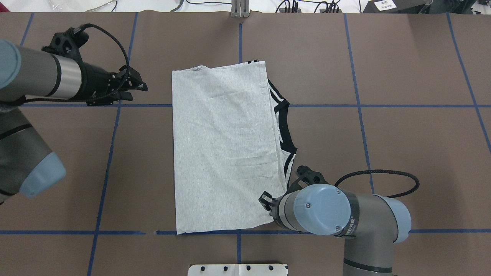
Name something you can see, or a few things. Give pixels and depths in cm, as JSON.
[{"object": "aluminium frame post", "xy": [239, 8], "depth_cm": 99.3}]
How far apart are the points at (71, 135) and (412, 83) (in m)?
1.153
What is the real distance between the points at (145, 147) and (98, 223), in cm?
25.2
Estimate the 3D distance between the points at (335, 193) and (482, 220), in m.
0.681
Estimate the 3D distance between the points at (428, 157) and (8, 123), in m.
1.045
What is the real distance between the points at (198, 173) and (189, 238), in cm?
18.3
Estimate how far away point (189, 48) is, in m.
0.976
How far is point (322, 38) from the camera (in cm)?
99.9
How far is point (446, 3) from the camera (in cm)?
114.8
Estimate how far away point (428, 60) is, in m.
0.978
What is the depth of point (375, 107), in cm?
90.1
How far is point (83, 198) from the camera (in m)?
0.788
